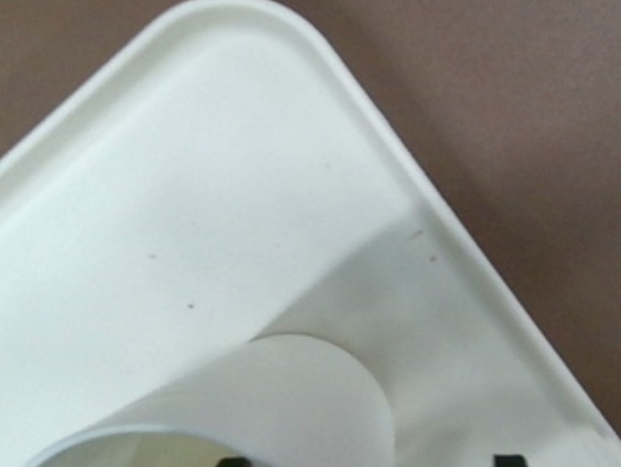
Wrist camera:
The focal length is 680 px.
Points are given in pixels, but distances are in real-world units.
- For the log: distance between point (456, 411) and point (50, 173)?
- 138mm
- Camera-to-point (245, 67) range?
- 191mm
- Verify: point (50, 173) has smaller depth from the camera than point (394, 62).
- no
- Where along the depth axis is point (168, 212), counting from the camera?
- 205mm
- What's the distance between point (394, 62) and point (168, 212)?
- 78mm
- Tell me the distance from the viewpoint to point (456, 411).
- 192mm
